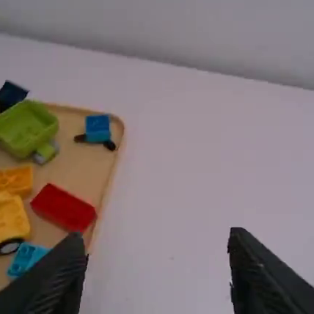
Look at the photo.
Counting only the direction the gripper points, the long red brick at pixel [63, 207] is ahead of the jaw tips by 17.5 centimeters.
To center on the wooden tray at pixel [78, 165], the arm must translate left.
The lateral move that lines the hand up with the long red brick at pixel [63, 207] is 10.0 centimeters to the left.
